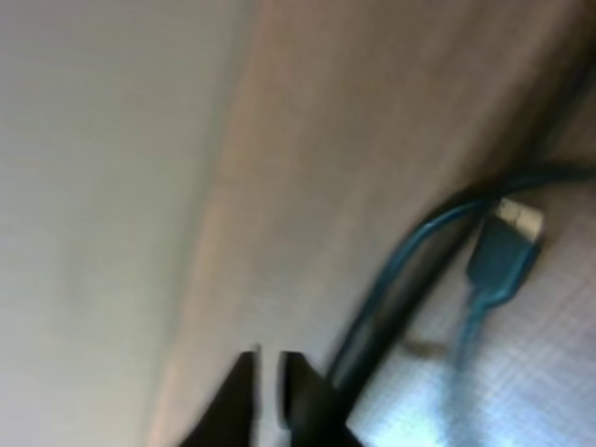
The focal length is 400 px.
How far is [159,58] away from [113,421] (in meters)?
0.296

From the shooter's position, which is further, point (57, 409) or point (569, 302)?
point (57, 409)

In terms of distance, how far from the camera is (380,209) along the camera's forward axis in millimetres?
156

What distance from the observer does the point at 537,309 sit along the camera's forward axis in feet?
0.392

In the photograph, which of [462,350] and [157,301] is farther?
[157,301]

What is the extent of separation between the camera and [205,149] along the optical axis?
0.775 feet

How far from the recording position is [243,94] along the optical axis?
21.5cm

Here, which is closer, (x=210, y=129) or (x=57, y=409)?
(x=210, y=129)

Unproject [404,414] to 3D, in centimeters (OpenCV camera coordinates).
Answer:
(4.0, 7.2, 15.5)

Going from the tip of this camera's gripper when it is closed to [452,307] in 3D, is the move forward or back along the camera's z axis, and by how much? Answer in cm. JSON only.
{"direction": "forward", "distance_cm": 4.3}

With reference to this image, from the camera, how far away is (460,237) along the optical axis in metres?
0.135

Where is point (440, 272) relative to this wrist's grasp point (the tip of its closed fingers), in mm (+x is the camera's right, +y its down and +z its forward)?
(54, -18, 46)

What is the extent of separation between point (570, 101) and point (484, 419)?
0.324 feet

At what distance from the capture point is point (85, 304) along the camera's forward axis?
0.246 meters

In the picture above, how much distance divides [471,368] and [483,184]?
0.196 ft

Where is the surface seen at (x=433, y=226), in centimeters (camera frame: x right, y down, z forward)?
(4.6, 0.1, 14.1)

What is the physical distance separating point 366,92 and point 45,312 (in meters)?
0.219

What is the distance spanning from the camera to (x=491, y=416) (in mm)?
131

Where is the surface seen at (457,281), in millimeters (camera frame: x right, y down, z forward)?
(52, 19, 136)

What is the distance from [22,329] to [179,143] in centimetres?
14.5

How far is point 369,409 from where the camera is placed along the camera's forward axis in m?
0.167

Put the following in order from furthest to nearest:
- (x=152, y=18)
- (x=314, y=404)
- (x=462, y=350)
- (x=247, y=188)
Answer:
(x=247, y=188)
(x=152, y=18)
(x=462, y=350)
(x=314, y=404)

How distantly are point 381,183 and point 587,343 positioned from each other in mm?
79

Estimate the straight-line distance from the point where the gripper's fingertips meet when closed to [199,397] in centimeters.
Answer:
20.9

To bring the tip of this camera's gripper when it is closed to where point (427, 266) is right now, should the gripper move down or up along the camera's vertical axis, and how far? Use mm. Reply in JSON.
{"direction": "up", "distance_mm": 20}

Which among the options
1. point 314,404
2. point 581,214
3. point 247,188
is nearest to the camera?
point 314,404

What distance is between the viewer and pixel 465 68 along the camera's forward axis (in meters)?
0.129
